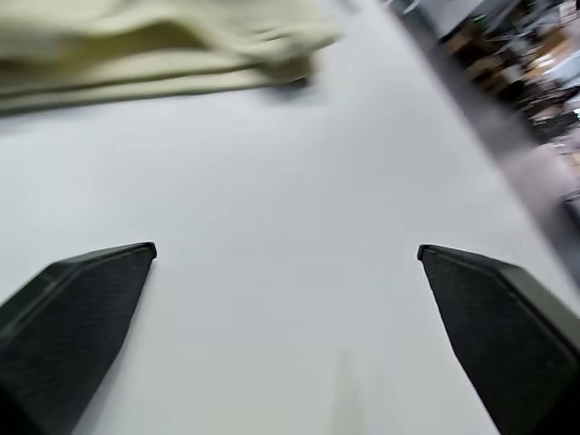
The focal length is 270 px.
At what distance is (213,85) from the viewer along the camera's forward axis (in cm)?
16.4

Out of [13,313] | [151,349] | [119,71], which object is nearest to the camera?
[13,313]

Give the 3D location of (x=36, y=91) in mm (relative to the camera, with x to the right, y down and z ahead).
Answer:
(-104, -58, 111)

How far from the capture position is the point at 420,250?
0.10 meters

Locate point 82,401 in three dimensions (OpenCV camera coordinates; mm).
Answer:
(-49, 40, 64)

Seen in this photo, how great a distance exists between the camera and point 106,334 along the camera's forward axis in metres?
0.07

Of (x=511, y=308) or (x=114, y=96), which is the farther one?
(x=114, y=96)

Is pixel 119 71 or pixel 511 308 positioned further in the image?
pixel 119 71

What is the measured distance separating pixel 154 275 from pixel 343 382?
10.1cm

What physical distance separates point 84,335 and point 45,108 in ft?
0.34

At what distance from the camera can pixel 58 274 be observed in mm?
61

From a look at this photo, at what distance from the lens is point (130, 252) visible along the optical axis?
8.6 centimetres

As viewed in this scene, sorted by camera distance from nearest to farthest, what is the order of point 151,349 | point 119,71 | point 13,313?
point 13,313, point 151,349, point 119,71

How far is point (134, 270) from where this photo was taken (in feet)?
0.29

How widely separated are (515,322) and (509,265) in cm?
1.5

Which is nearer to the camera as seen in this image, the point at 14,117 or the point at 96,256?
the point at 96,256

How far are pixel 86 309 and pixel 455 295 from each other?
97mm

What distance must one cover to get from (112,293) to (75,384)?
2.3 cm

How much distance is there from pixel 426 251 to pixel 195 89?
148 millimetres

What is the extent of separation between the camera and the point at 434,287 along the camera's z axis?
3.59 inches

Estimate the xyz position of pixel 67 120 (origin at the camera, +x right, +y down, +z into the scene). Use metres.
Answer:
(-0.094, -0.047, 0.115)

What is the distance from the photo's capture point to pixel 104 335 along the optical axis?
73 millimetres

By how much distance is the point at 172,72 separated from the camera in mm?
149
